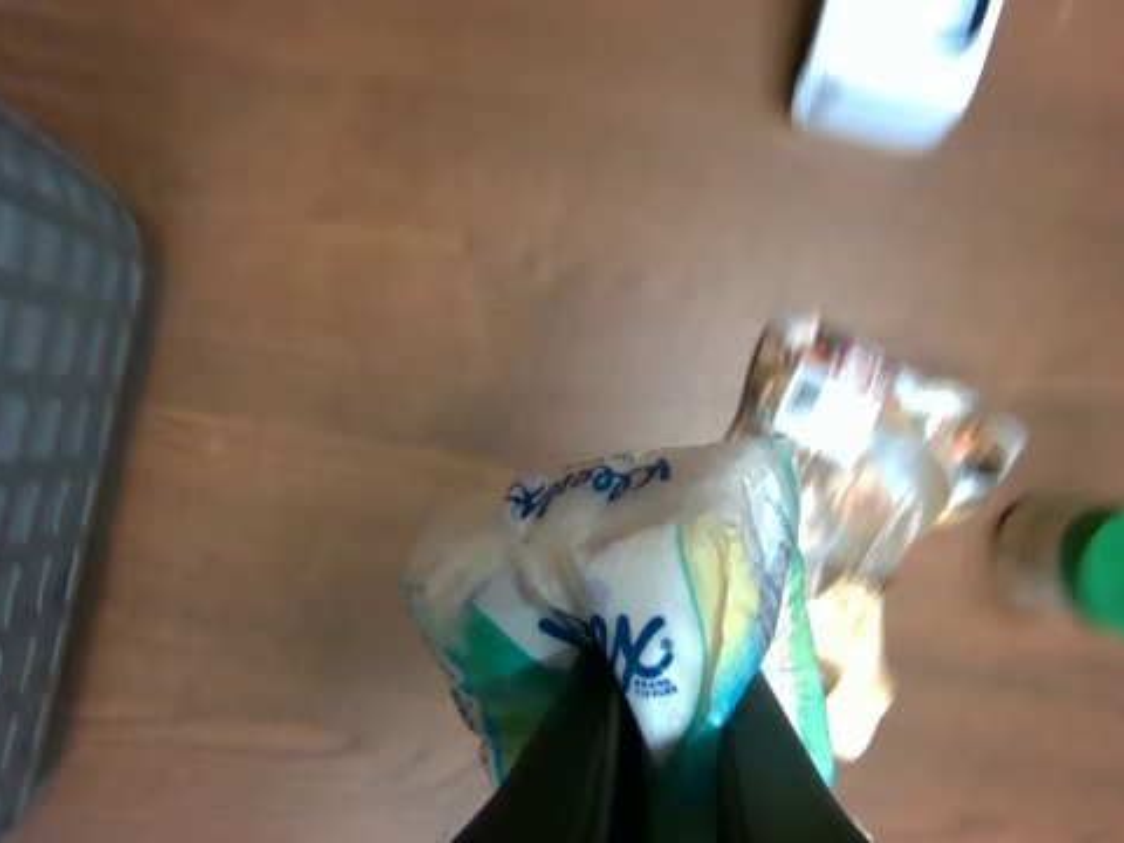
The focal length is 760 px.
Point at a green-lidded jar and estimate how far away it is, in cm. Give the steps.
Position in the image: (1099, 560)
Endpoints: (1087, 623), (1111, 504)
Size in the image = √((1111 - 1087)² + (623 - 504)²) = 121 px
Real size ≈ 6.1 cm
Depth = focal length · real size / size in the image = 760 · 6.1 / 121 = 38.3 cm
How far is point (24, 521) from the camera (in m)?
0.315
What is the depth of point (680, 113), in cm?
44.4
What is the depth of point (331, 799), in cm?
41.5
